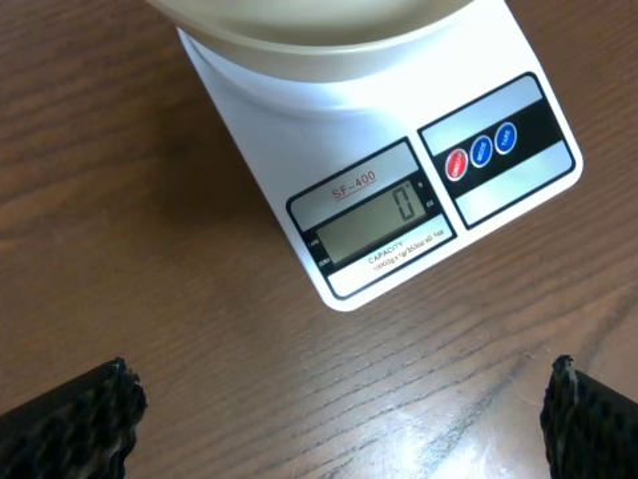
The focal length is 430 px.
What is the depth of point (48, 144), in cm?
22.2
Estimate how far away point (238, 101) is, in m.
0.206
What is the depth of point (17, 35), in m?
0.224
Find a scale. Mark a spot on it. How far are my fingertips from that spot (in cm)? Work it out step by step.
Where the fingertips would meet: pixel (342, 393), depth ≈ 9.5 cm
Scale: pixel (403, 157), depth ≈ 21.1 cm
Forward = object depth - fingertip depth = 21.1 - 9.5 = 11.6 cm
Right of the fingertips ≈ 2.9 cm
Down from the fingertips ≈ -7.4 cm
Total distance = √(forward² + right² + down²) = √(11.6² + 2.9² + (-7.4)²) = 14.1 cm
